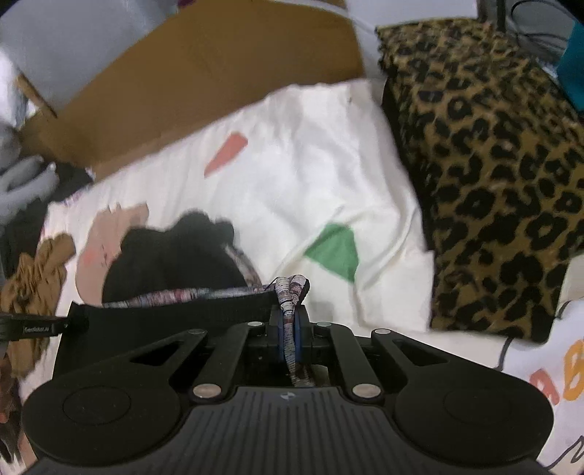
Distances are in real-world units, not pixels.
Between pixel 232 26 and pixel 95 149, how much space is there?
22.16 inches

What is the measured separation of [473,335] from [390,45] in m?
0.27

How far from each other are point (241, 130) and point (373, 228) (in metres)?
0.25

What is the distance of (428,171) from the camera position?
17.5cm

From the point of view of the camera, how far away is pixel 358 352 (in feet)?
0.25

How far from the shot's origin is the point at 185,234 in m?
0.23

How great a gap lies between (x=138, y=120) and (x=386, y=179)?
552mm

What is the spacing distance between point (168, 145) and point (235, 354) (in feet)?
1.65

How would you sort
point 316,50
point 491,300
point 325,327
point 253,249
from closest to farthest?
point 325,327 → point 491,300 → point 253,249 → point 316,50

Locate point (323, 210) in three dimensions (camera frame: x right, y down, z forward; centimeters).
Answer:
(3.1, -3.3, 23.9)

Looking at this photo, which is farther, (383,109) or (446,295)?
(383,109)

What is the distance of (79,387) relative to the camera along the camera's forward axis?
0.05 metres

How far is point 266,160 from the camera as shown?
309 mm

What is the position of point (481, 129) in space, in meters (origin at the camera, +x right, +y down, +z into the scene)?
(0.133, -0.081, 0.140)

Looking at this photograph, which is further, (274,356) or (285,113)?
(285,113)

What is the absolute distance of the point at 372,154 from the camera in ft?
0.82

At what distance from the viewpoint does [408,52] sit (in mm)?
192

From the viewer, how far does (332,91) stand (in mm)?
318

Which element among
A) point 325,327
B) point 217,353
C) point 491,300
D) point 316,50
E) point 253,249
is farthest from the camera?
point 316,50

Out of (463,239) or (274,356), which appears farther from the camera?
(463,239)

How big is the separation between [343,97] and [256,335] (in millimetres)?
325

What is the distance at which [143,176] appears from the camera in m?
0.42

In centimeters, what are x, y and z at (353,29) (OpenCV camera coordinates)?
(8.8, -29.9, 27.7)
